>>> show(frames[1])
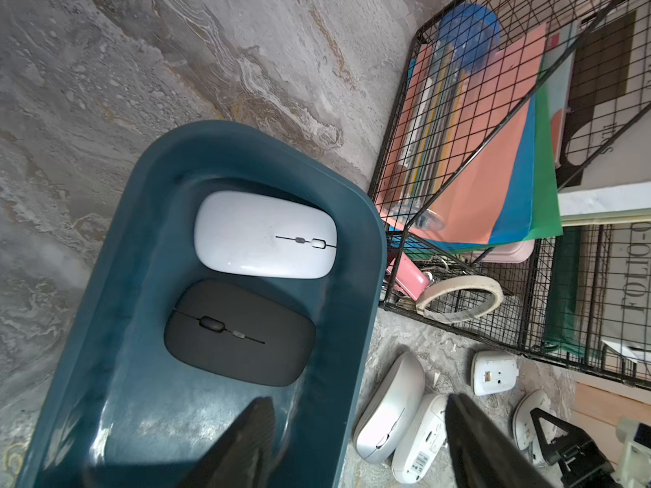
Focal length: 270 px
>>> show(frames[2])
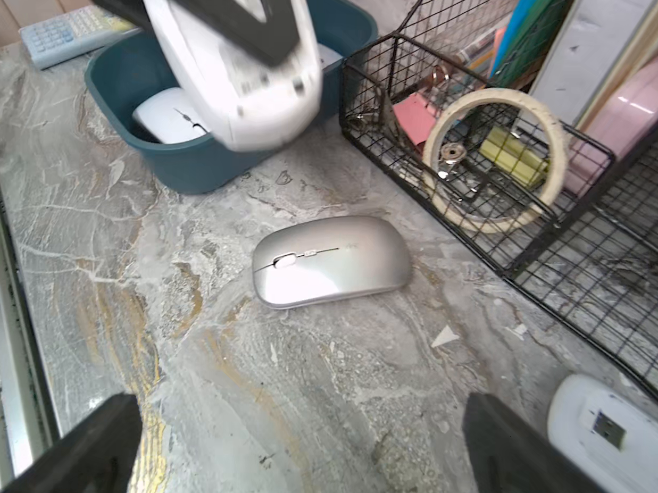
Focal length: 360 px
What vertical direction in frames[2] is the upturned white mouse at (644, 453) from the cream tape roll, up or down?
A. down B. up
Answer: A
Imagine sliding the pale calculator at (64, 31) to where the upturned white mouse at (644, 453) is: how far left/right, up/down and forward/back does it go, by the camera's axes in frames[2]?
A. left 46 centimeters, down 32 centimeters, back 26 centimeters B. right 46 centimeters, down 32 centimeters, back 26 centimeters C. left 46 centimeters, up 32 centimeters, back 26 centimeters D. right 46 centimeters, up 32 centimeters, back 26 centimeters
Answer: B
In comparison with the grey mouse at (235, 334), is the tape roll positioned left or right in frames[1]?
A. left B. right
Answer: B
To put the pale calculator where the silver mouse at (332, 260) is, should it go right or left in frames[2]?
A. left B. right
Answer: B
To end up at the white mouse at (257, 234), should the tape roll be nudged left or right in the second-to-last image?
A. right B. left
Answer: B
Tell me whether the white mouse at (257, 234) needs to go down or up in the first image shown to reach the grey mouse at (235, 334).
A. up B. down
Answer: B
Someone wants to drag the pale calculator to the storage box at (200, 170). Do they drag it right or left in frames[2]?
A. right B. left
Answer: A
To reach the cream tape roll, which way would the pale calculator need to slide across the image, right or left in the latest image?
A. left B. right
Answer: B
